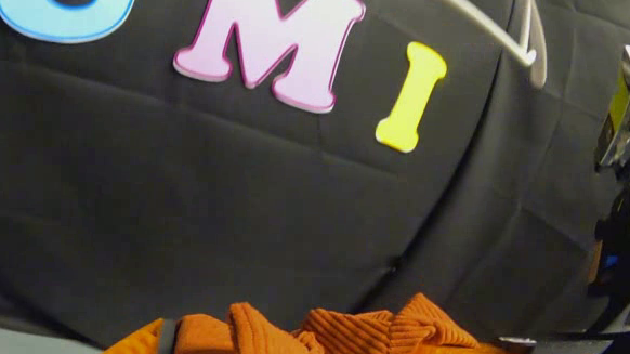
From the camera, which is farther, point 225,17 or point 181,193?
point 181,193

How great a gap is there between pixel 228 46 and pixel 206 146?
0.219m

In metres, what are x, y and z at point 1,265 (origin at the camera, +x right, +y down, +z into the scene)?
(-0.726, 0.274, 0.555)

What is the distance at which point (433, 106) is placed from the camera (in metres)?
0.840

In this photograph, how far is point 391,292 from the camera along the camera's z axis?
105.9 cm

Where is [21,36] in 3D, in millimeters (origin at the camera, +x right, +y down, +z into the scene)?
(-481, -288, 386)

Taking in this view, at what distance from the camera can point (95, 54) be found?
468mm

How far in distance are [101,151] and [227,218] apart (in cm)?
30.7

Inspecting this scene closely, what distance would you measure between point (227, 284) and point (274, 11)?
2.316 feet

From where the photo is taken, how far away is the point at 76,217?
57.4 centimetres

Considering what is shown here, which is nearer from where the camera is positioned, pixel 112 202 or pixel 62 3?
pixel 62 3

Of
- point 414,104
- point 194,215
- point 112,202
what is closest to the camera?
point 112,202

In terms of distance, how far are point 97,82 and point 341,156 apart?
52.4 cm

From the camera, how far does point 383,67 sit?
2.413ft

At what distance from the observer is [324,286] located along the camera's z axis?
3.105 ft

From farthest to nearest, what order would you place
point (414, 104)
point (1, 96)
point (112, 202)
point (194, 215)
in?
1. point (414, 104)
2. point (194, 215)
3. point (112, 202)
4. point (1, 96)

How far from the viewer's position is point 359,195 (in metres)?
0.836

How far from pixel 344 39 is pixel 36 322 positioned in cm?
118.0

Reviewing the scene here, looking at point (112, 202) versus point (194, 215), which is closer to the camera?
point (112, 202)

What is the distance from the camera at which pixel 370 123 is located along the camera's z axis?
76.9cm

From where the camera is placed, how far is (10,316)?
0.643m

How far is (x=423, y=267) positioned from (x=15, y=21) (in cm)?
126.1

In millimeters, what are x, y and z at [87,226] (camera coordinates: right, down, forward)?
(-460, 127, 592)
